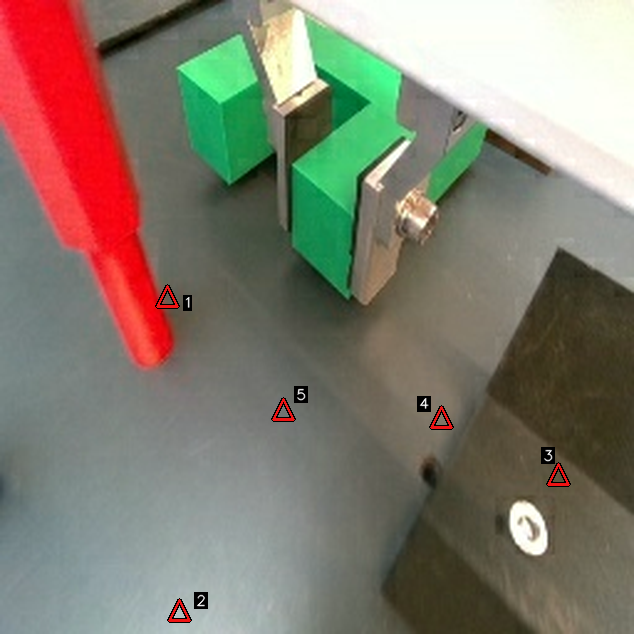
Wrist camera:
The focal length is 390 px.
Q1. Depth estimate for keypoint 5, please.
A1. 130 mm

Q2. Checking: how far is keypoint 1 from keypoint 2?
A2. 86 mm

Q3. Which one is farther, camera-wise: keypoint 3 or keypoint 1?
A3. Keypoint 1

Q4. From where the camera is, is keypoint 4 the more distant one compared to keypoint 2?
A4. Yes

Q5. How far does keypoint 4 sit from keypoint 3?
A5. 34 mm

